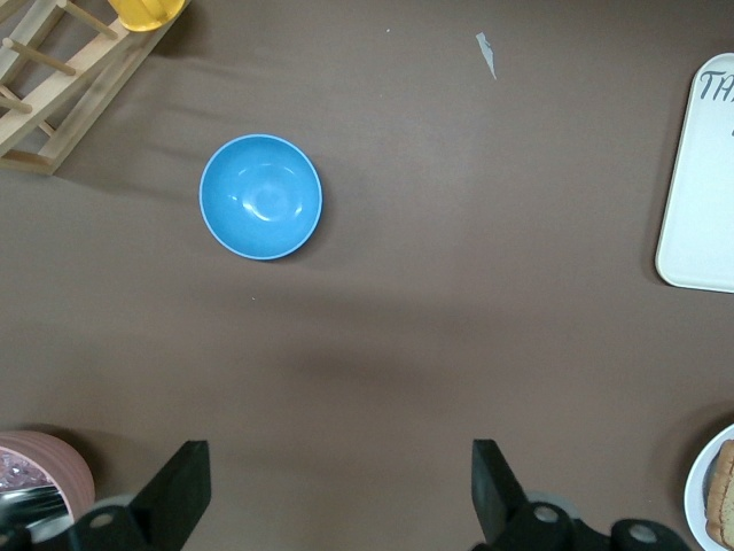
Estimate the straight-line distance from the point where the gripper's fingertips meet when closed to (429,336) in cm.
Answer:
39.5

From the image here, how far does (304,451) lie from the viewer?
22.69 inches

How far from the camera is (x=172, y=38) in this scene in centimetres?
50.7

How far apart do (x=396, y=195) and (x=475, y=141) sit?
11.0 centimetres

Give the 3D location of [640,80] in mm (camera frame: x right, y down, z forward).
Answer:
(308, -227, 502)

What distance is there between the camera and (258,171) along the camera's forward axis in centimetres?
51.1

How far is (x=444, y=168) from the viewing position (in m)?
0.521

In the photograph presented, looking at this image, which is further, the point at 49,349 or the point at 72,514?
the point at 49,349

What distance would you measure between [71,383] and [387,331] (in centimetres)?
41.5

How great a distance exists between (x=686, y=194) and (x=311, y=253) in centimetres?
44.7

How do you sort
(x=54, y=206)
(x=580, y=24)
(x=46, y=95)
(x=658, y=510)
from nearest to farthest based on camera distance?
(x=46, y=95) → (x=580, y=24) → (x=54, y=206) → (x=658, y=510)

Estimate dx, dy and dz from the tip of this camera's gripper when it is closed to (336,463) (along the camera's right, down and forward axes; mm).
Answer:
(-34, 176, 413)

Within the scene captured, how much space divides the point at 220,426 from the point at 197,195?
29.4 cm

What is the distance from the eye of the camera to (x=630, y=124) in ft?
1.669

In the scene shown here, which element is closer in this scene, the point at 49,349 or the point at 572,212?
the point at 572,212

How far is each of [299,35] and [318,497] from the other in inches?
22.56

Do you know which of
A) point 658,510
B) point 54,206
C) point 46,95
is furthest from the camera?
point 658,510

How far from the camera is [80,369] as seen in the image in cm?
56.8

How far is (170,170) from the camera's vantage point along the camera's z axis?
0.529m

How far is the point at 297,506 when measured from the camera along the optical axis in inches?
23.15

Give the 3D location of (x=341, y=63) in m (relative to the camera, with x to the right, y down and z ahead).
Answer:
(-0.034, -0.248, 0.507)

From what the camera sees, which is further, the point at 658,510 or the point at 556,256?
the point at 658,510

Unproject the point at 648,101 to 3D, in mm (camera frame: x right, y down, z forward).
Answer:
(319, -205, 505)

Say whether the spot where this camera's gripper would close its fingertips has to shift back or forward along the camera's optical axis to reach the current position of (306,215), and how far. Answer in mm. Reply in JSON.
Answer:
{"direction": "forward", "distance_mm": 349}

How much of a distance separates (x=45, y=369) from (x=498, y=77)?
2.189 feet

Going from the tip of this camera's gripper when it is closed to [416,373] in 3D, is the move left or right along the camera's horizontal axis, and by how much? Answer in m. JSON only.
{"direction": "right", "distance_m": 0.068}

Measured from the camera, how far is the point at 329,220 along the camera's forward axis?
533 mm
